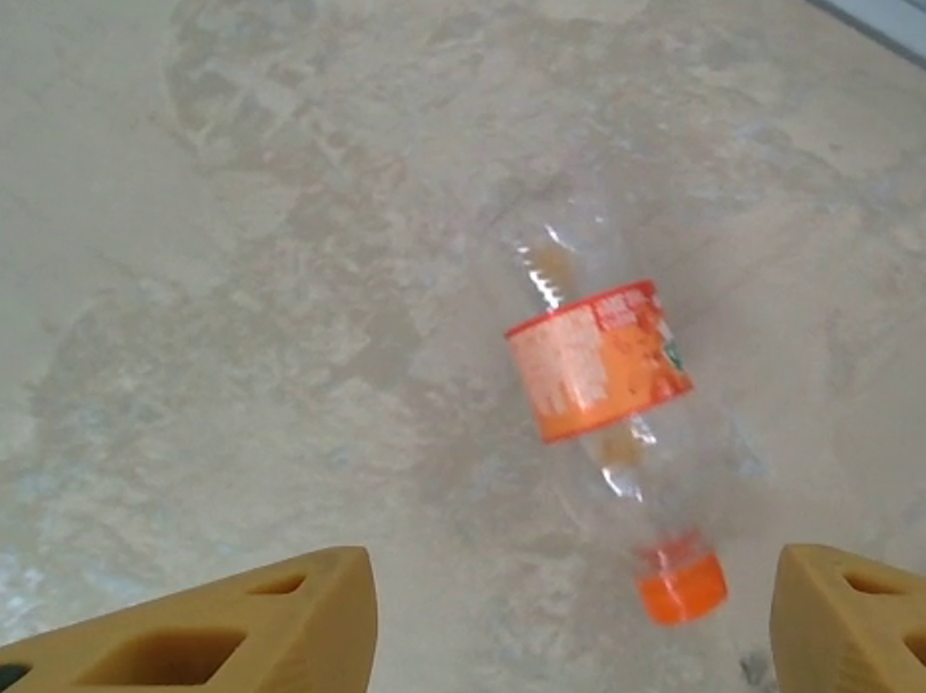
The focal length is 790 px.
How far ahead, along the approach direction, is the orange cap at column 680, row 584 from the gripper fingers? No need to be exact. About 0.12 m.
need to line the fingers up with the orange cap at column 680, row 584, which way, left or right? It's right for the orange cap at column 680, row 584.
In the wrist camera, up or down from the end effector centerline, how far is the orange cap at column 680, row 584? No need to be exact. I'd say 0.13 m down.
